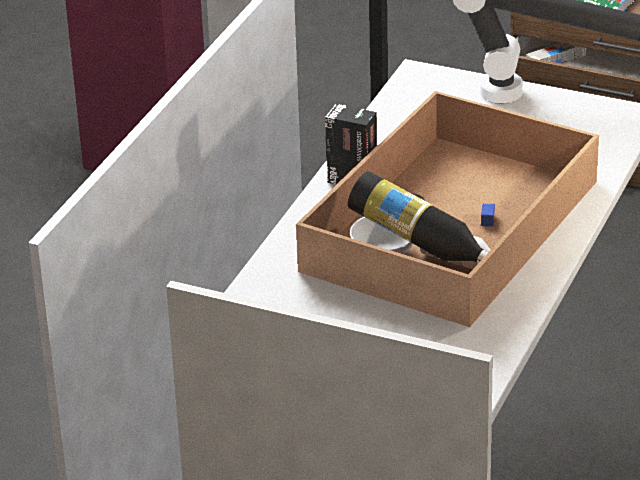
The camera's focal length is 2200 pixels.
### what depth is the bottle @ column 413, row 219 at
4.44 m

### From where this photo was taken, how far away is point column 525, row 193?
4.76 m

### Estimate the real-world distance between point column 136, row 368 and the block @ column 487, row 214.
0.87 m

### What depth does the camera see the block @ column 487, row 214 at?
4.64 m

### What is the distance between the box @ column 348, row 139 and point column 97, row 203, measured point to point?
0.57 m

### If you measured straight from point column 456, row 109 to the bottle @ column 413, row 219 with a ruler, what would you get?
0.51 m

